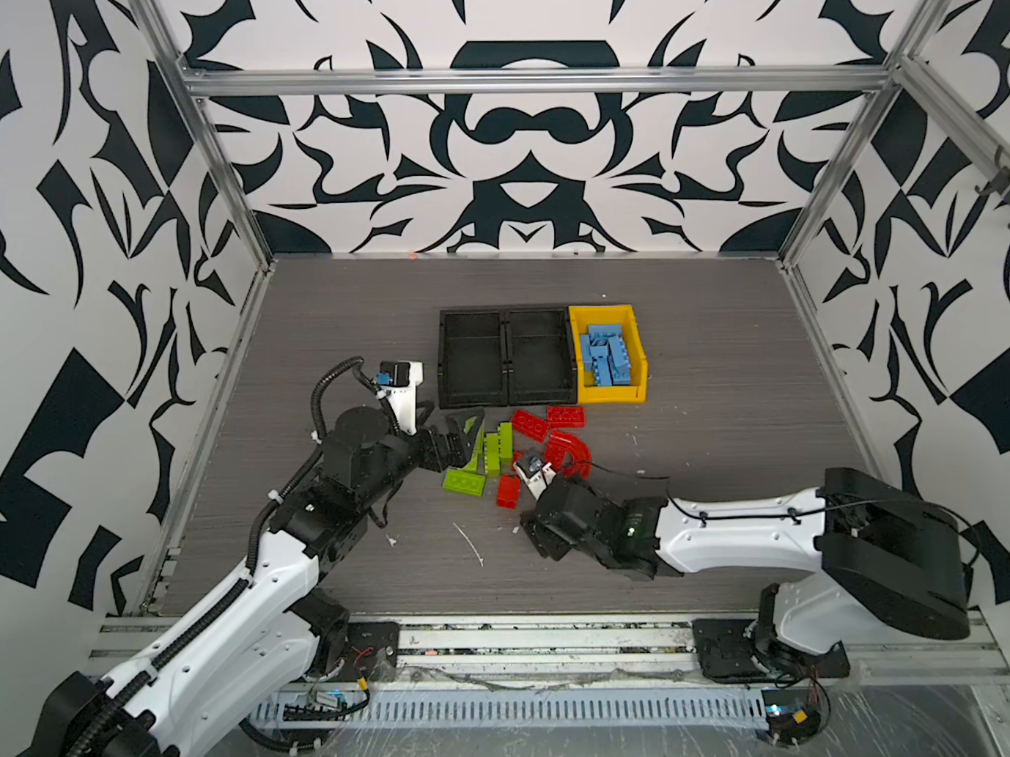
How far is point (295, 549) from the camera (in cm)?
54.8
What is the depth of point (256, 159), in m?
1.087
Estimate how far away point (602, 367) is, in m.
1.023
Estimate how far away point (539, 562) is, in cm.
83.8
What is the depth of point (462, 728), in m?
0.703
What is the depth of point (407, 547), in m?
0.850
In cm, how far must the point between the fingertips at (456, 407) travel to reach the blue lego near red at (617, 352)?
36.2
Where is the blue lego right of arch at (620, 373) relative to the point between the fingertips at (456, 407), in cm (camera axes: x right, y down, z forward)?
28.3, -2.4, 23.5
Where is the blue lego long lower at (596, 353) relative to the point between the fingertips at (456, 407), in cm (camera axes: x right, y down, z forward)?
23.9, -6.0, 23.9
